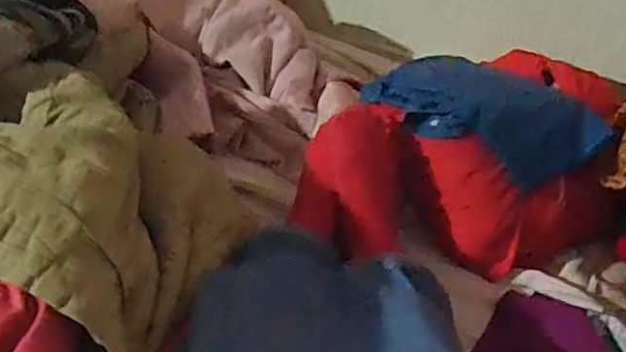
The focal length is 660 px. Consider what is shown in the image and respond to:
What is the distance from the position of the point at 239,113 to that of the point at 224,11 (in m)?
0.209

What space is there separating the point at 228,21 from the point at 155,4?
0.465ft

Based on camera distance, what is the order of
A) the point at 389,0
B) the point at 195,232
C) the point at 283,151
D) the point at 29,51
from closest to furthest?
the point at 195,232 < the point at 29,51 < the point at 283,151 < the point at 389,0

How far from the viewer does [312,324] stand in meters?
0.620

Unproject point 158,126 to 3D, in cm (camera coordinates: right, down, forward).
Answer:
(-22.5, -7.2, 95.9)

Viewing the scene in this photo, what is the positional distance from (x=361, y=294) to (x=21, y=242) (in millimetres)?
326

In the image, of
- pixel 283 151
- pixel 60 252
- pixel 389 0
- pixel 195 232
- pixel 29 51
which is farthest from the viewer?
pixel 389 0

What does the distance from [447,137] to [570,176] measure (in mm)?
162

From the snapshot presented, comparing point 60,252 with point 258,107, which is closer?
point 60,252

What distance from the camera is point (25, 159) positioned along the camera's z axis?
0.608 metres

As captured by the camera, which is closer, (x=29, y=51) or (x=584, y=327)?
(x=584, y=327)

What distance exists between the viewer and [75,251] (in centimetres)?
52.5

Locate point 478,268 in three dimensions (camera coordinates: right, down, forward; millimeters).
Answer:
(203, 114, 810)

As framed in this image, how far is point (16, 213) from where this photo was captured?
0.546 m

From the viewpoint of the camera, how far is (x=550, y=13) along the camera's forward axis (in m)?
1.010

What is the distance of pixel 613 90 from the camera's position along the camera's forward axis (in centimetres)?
86.3

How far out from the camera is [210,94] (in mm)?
953

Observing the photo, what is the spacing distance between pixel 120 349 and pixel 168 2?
728 millimetres

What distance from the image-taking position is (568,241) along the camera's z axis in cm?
83.4

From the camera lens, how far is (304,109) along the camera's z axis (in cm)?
96.8

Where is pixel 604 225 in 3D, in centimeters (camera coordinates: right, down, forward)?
(38.0, 6.5, 85.8)

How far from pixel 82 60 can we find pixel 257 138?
26.3 centimetres

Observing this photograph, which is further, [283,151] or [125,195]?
[283,151]
